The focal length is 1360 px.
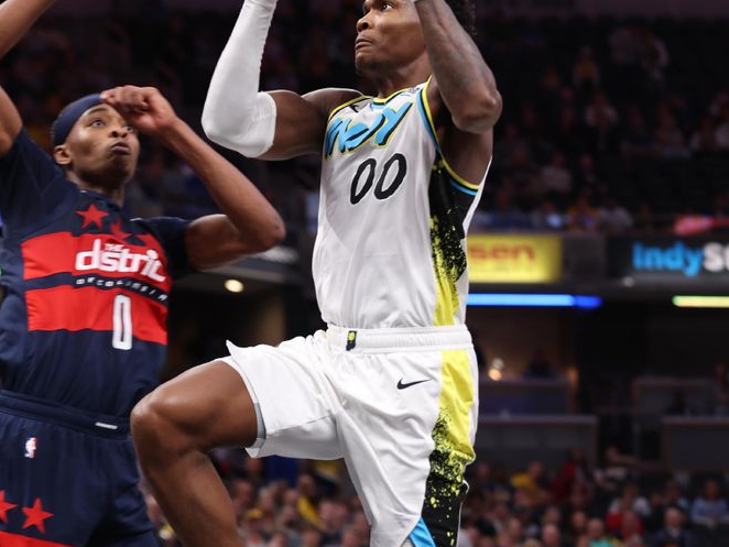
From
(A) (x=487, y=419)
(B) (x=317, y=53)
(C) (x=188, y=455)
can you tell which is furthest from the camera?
(B) (x=317, y=53)

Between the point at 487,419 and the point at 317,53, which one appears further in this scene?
the point at 317,53

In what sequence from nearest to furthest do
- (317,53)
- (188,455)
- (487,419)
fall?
1. (188,455)
2. (487,419)
3. (317,53)

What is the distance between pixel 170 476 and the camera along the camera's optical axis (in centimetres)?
381

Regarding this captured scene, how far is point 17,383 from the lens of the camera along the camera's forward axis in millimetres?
4069

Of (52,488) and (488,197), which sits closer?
(52,488)

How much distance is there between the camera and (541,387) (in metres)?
19.4

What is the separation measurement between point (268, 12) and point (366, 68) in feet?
1.19

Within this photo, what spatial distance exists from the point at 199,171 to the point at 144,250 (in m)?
0.33

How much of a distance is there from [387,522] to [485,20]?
22137 mm

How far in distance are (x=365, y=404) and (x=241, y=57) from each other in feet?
3.78

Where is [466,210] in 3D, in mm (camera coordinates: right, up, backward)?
(314, 193, -4172)

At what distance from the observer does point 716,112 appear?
78.8 ft

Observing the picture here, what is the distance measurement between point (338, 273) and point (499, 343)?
840 inches

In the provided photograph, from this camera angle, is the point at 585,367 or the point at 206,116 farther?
the point at 585,367

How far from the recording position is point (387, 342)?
4.04 meters

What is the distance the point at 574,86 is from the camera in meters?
24.5

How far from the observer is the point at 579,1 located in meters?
26.7

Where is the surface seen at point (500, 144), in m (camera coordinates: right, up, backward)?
(2.20, 2.08, -21.87)

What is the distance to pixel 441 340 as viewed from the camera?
408 centimetres

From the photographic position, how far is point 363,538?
1183 centimetres

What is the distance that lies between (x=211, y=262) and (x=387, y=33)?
3.14 ft

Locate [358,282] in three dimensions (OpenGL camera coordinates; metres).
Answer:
(-0.02, -0.03, -4.10)
